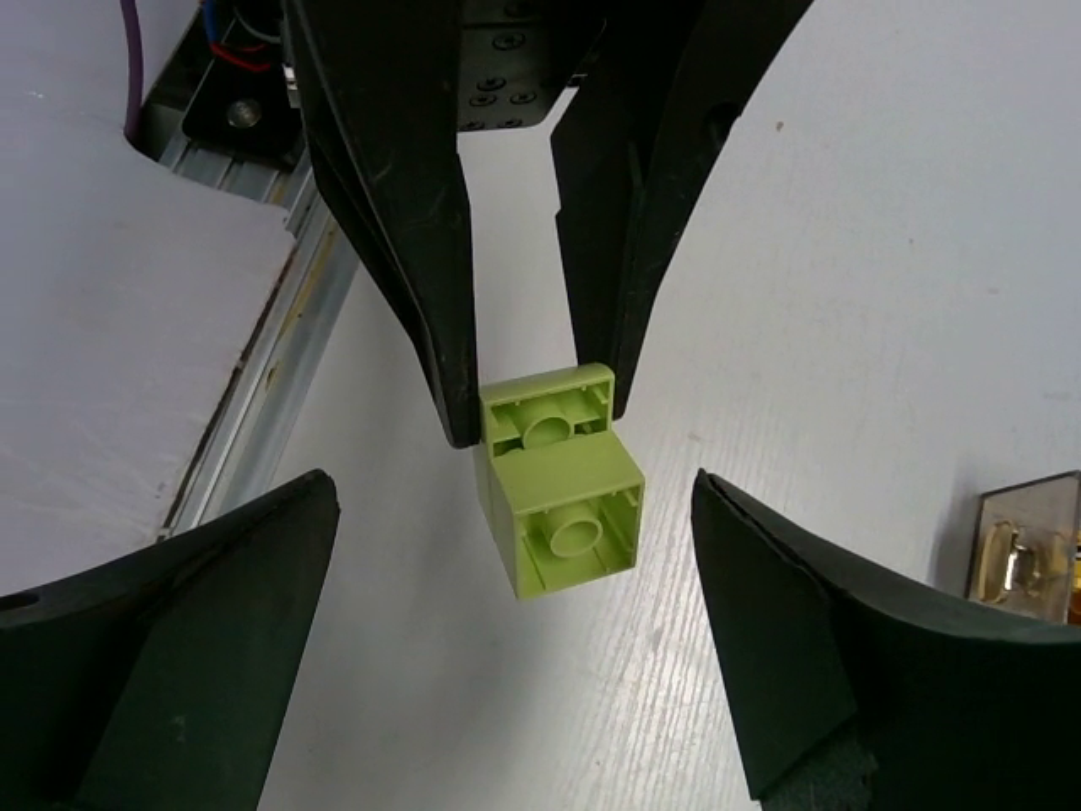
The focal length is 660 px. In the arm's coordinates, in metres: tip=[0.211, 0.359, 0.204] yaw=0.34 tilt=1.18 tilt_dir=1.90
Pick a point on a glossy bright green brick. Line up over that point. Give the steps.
Glossy bright green brick: pixel (561, 485)
Where the gripper would land: (513, 489)
Error right in the picture ≈ 0.011 m
Error up in the picture ≈ 0.001 m
Picture right, in the arm's axes = (cos(yaw), sin(yaw)) = (cos(0.34), sin(0.34)) = (0.943, 0.333)
Picture up, in the arm's axes = (-sin(yaw), cos(yaw)) = (-0.333, 0.943)
Move = error right · picture right + error up · picture up = 0.011 · (0.943, 0.333) + 0.001 · (-0.333, 0.943) = (0.010, 0.005) m
New position = tip + move = (0.211, 0.359) + (0.010, 0.005) = (0.221, 0.364) m
Length of the move = √(0.010² + 0.005²) = 0.011 m
Lined up before the move (within 0.02 m)? 0.011 < 0.02, so yes
